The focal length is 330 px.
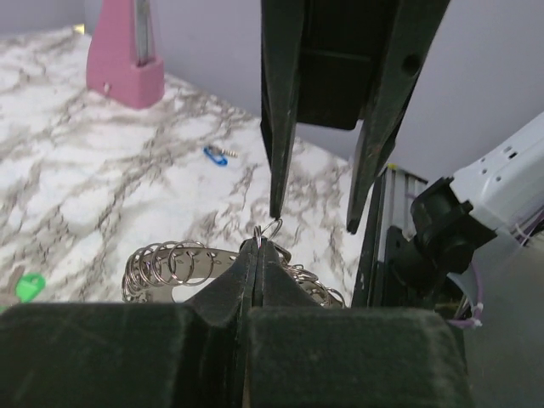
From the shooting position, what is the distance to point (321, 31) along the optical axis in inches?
6.57

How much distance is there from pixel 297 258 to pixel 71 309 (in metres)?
0.41

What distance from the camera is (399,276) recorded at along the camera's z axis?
45.4 cm

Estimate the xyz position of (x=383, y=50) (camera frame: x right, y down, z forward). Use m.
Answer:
(0.053, -0.076, 0.159)

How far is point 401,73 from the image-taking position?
0.15 meters

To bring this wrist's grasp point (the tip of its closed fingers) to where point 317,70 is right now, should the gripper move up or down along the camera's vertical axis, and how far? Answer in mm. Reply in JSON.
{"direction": "up", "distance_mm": 95}

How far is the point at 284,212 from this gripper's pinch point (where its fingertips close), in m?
0.34

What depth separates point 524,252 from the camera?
0.64m

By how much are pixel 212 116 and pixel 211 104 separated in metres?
0.05

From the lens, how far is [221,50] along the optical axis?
0.67 metres

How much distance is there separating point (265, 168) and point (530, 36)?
0.46 m

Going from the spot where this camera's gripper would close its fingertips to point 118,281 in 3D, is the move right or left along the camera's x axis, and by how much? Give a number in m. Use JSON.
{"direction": "left", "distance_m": 0.150}

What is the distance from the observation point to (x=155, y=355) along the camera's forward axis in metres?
0.03

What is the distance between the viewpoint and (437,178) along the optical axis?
0.69m

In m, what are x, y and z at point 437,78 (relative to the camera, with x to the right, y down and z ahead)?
(0.291, -0.231, 0.590)

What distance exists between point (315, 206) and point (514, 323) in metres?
0.34

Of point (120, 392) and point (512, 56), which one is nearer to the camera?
point (120, 392)

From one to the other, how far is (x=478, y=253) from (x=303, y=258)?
1.148 feet

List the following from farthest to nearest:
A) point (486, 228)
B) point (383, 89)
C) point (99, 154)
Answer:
point (99, 154), point (486, 228), point (383, 89)

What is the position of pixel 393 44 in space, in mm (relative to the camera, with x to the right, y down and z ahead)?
(52, -72, 146)

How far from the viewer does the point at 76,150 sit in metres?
0.44

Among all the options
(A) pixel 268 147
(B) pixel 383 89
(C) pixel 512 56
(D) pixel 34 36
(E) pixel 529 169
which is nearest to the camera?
(B) pixel 383 89

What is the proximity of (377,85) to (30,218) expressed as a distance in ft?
1.21

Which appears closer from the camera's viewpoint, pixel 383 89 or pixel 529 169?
pixel 383 89

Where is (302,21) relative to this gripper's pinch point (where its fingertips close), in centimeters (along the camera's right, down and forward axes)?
(1.9, -10.3, 0.0)

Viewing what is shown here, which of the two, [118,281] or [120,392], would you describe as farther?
[118,281]

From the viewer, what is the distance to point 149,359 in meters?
0.03
